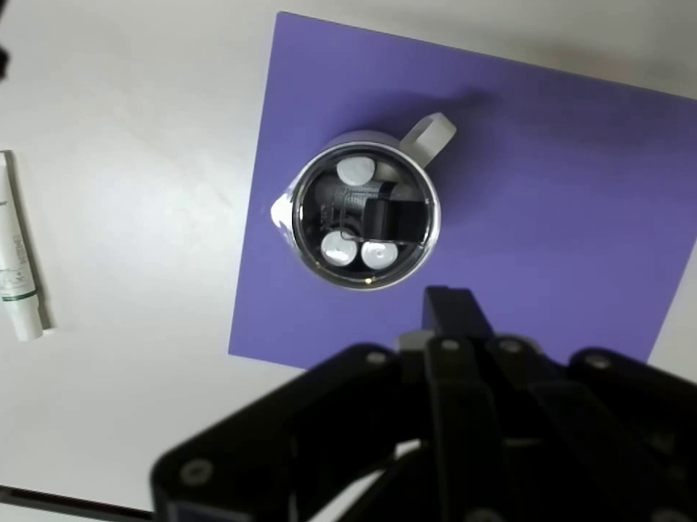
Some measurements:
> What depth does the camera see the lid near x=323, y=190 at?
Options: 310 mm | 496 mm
310 mm
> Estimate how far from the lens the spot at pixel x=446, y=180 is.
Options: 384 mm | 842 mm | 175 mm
384 mm
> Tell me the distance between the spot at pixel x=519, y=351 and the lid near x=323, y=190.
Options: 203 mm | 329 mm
203 mm
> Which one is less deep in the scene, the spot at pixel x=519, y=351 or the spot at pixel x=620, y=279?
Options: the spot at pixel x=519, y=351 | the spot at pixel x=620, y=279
the spot at pixel x=519, y=351
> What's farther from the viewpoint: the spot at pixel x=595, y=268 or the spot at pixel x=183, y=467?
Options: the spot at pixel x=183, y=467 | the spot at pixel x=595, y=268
the spot at pixel x=595, y=268
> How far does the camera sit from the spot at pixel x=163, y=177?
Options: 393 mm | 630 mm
393 mm
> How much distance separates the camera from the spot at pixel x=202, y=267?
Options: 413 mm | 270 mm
413 mm
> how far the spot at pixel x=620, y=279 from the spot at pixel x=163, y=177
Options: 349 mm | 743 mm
349 mm
